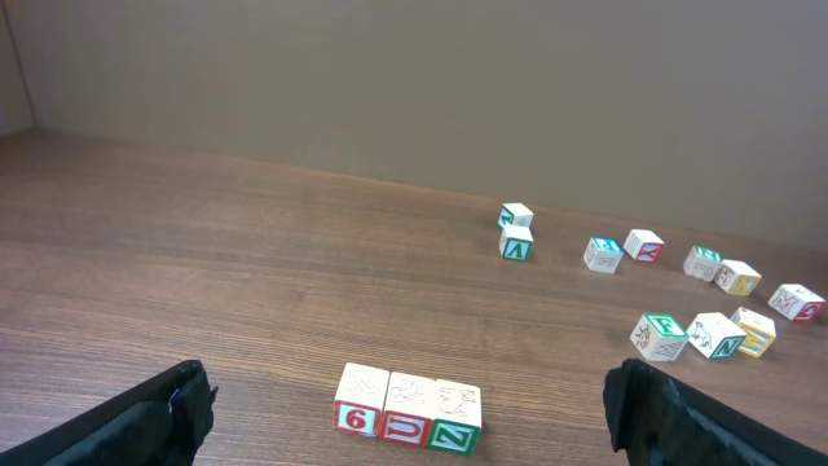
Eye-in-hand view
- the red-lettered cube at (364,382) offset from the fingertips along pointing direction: 5 in
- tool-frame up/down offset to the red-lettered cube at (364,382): down 5 in
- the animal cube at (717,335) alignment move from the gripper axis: right 11 in / down 7 in
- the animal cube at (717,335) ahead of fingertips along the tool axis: 9 in
